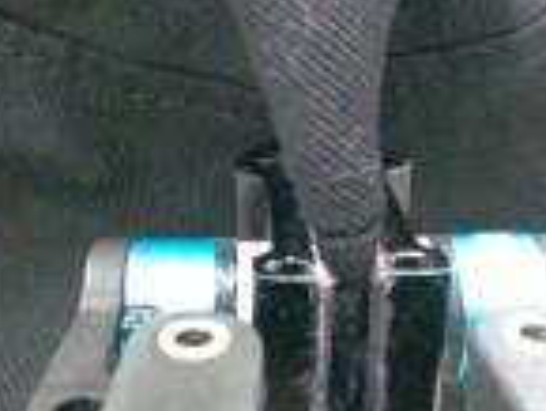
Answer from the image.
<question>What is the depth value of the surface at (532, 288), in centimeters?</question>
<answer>Roughly 8.7 centimeters</answer>
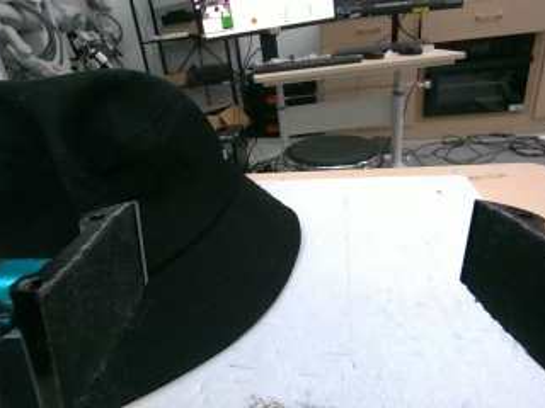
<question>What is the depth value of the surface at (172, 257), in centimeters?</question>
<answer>Roughly 23.8 centimeters</answer>
